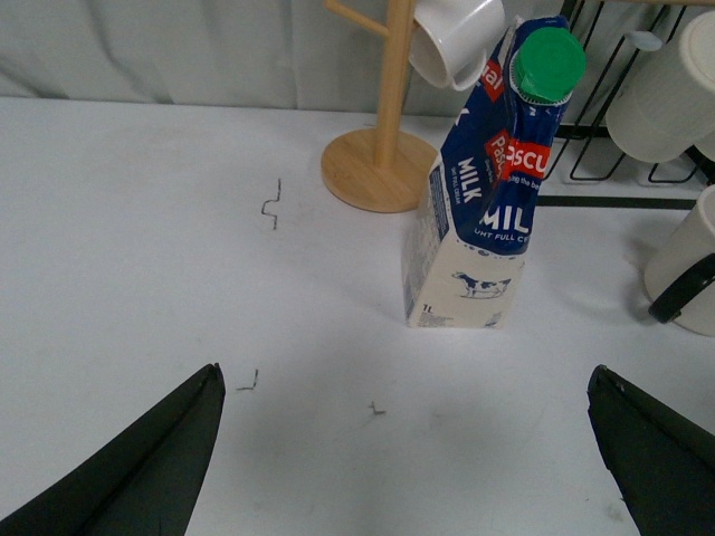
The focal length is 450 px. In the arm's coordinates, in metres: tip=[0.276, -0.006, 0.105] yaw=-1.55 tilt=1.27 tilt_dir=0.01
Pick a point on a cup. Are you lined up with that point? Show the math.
Cup: pixel (455, 36)
Where the gripper would land, going straight down: below the picture
Gap right in the picture: about 0.067 m
Gap up in the picture: about 0.314 m
Picture right, in the arm's axes = (cos(yaw), sin(yaw)) = (cos(-1.55), sin(-1.55)) = (0.021, -1.000)
Picture up, in the arm's axes = (-sin(yaw), cos(yaw)) = (1.000, 0.021)
Move = gap right * picture right + gap up * picture up = 0.067 * (0.021, -1.000) + 0.314 * (1.000, 0.021) = (0.315, -0.060) m
New position = tip + move = (0.276, -0.006) + (0.315, -0.060) = (0.591, -0.066) m
Length of the move = sqrt(0.315^2 + (-0.060)^2) = 0.321 m
Lined up (within 0.02 m)? 0.321 >= 0.02, so no
